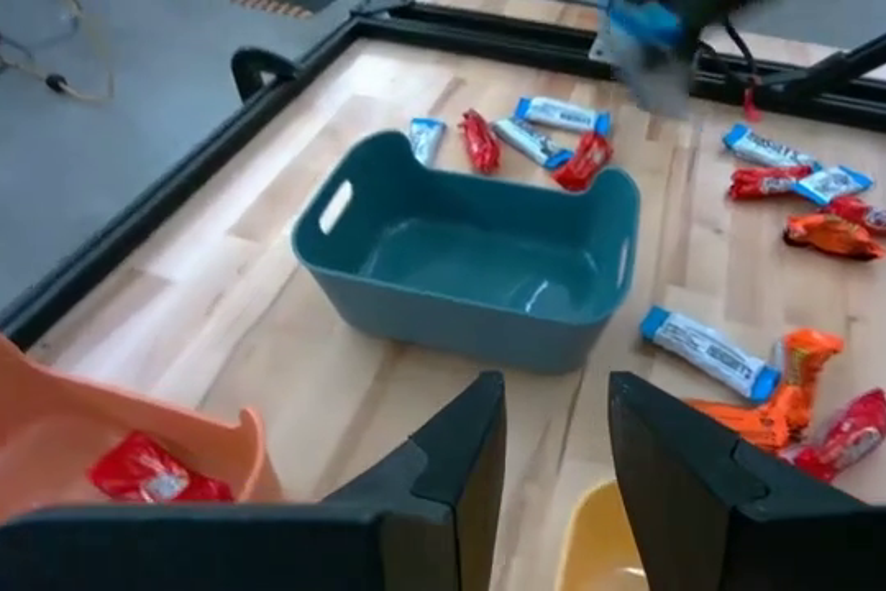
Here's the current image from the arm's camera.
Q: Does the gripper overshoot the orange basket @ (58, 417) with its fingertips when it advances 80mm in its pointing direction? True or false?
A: false
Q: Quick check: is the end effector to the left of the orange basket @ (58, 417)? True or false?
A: false
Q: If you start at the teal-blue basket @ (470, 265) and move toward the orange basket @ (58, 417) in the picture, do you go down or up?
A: down
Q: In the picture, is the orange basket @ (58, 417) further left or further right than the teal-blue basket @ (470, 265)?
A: left
